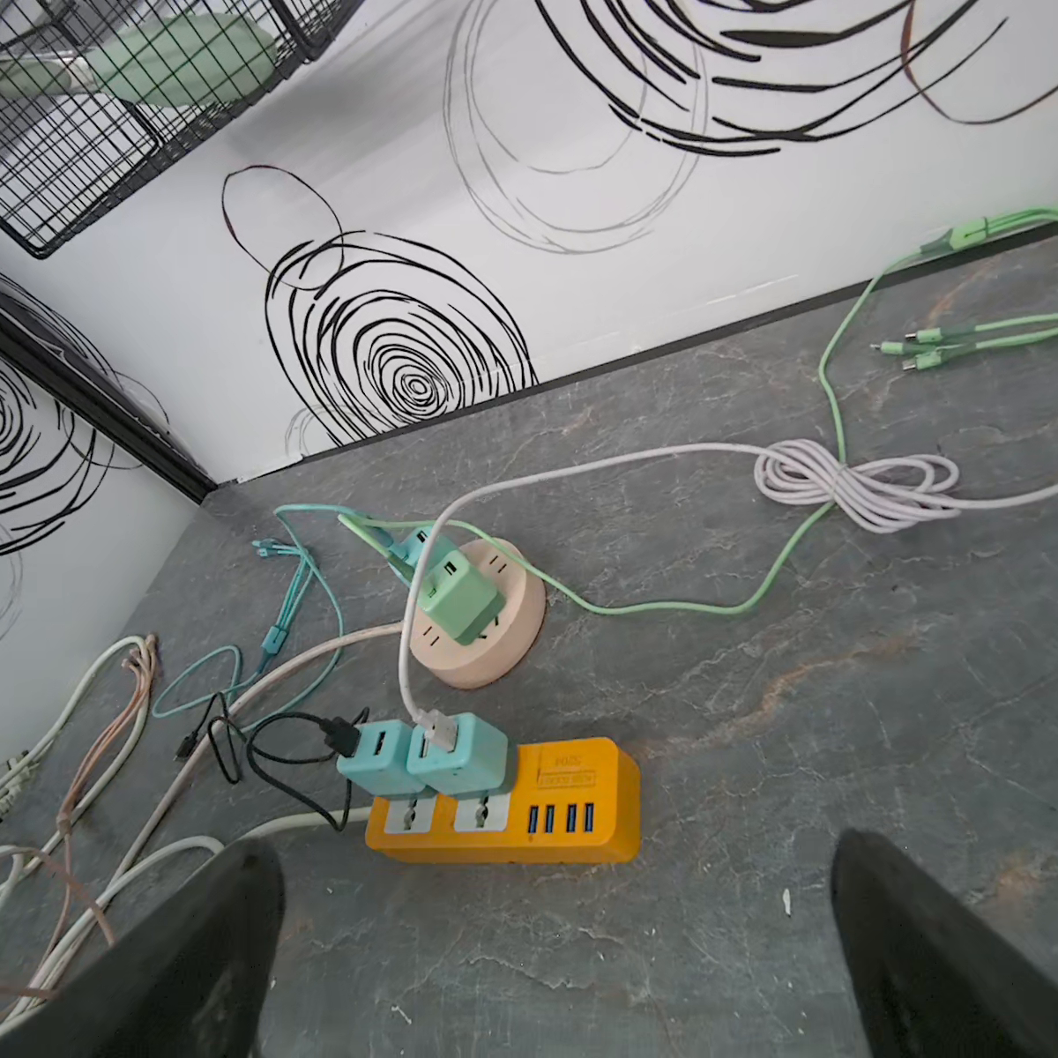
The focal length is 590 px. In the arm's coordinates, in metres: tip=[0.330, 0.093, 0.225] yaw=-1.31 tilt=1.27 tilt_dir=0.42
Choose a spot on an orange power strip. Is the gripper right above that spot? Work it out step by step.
Orange power strip: pixel (564, 817)
Where the gripper would land: (802, 1018)
Error right in the picture ~ -0.087 m
Error up in the picture ~ 0.076 m
Picture right, in the arm's axes = (cos(yaw), sin(yaw)) = (cos(-1.31), sin(-1.31)) = (0.258, -0.966)
Picture up, in the arm's axes = (-sin(yaw), cos(yaw)) = (0.966, 0.258)
Move = error right * picture right + error up * picture up = -0.087 * (0.258, -0.966) + 0.076 * (0.966, 0.258) = (0.051, 0.104) m
Goal = tip + move = (0.330, 0.093) + (0.051, 0.104) = (0.381, 0.197) m
Length of the move = sqrt(0.051**2 + 0.104**2) = 0.116 m
Lined up (within 0.02 m)? 0.116 >= 0.02, so no
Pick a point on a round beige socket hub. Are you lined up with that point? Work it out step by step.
Round beige socket hub: pixel (470, 666)
Where the gripper would land: (802, 1018)
Error right in the picture ~ -0.154 m
Error up in the picture ~ 0.177 m
Picture right, in the arm's axes = (cos(yaw), sin(yaw)) = (cos(-1.31), sin(-1.31)) = (0.258, -0.966)
Picture up, in the arm's axes = (-sin(yaw), cos(yaw)) = (0.966, 0.258)
Move = error right * picture right + error up * picture up = -0.154 * (0.258, -0.966) + 0.177 * (0.966, 0.258) = (0.131, 0.194) m
Goal = tip + move = (0.330, 0.093) + (0.131, 0.194) = (0.461, 0.287) m
Length of the move = sqrt(0.131**2 + 0.194**2) = 0.234 m
Lined up (within 0.02 m)? 0.234 >= 0.02, so no
